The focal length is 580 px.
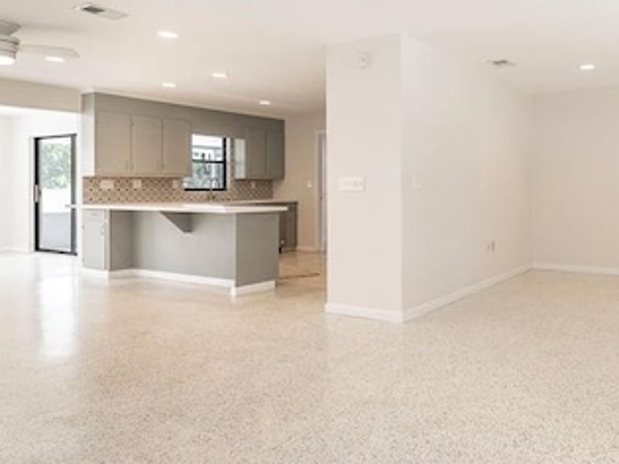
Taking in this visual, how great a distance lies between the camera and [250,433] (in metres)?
2.82

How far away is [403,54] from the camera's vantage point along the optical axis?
4.39 meters

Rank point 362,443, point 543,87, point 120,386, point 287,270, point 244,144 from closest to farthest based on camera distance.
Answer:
1. point 362,443
2. point 120,386
3. point 543,87
4. point 287,270
5. point 244,144

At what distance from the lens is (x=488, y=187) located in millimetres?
5878

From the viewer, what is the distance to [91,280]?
7.44m

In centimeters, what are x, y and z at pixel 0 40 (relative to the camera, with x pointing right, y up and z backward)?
(-218, 142, -462)

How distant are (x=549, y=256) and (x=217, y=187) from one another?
17.7ft

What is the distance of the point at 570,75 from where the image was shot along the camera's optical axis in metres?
5.63

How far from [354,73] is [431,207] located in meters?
1.31

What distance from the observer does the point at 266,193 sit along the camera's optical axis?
1046 cm

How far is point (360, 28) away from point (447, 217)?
1.87m

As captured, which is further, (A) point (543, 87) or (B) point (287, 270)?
(B) point (287, 270)

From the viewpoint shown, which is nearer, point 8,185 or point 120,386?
point 120,386

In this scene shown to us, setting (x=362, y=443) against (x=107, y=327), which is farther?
(x=107, y=327)

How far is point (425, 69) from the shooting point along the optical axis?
466cm

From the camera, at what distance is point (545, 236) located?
22.8 ft

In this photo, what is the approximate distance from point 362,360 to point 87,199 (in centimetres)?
546

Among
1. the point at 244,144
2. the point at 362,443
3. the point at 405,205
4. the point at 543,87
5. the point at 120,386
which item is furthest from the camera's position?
the point at 244,144

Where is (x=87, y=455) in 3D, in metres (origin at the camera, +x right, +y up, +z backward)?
(-0.88, -0.91, -2.76)

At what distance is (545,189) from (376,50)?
354 cm

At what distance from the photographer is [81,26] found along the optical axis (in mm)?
4638

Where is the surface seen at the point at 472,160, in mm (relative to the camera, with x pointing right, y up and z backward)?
(1635, 716, -5520)

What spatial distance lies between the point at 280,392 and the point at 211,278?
11.1 ft
